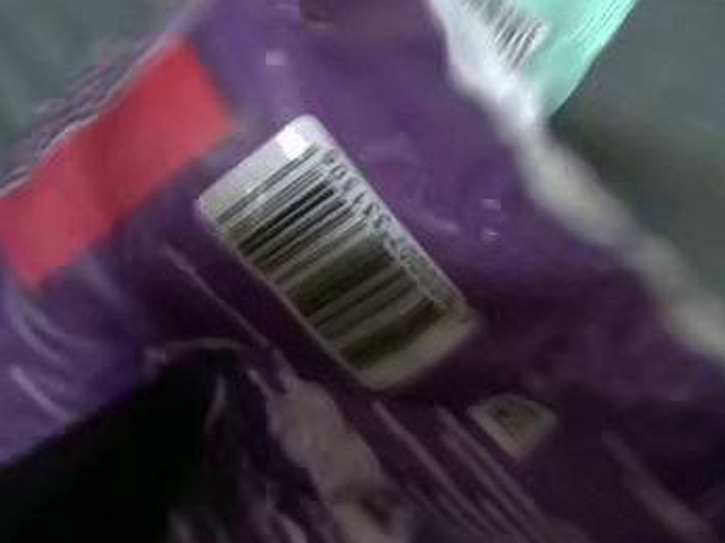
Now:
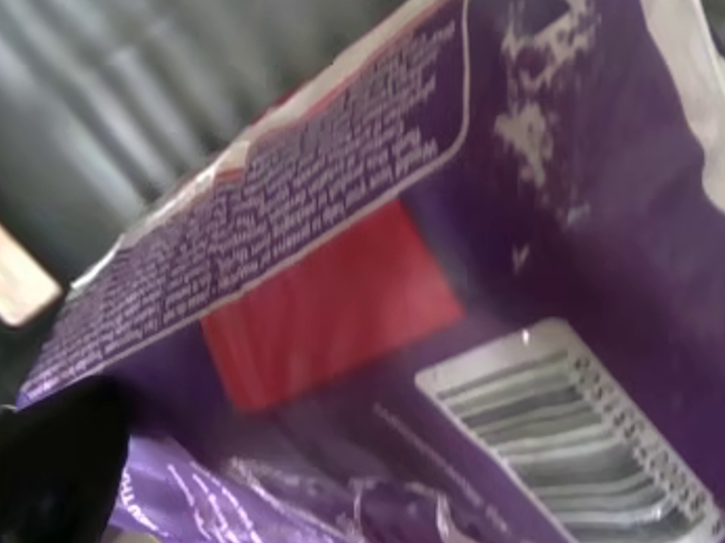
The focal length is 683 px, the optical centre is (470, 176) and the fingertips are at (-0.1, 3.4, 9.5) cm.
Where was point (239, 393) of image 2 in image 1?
[29, 263]
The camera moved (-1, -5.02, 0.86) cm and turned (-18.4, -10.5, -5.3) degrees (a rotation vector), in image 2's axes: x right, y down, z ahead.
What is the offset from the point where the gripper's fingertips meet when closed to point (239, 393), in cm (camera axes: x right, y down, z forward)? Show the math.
Same point in image 1: (29, 263)
Lens distortion: small
With the camera's turn undone = (29, 263) rotated by (18.4, 10.5, 5.3) degrees = (187, 10)
Shift in y = 10 − 393 = -383 px
Pixels from centre = 10 − 176 = -166 px
Depth = (focal length × move down − pixels from centre × move ahead) ÷ shift = (683 × (-5.02) − (-166) × 0.86) ÷ (-383) = (-3428.66 − (-142.76)) ÷ (-383) = -3285.9 ÷ (-383) = 8.6 cm
Right of the camera = (x − centre x) × depth ÷ focal length = (239 − 470) × 8.6 ÷ 683 = -2.9 cm
Down from the camera = (y − centre y) × depth ÷ focal length = (393 − 176) × 8.6 ÷ 683 = 2.7 cm
Offset = (right, down, depth) − fingertips = (-2.9, 2.7, 8.6) − (-0.1, 3.4, 9.5) = (-2.8, -0.7, -0.9) cm
Would closing now pinch that exact spot? maybe
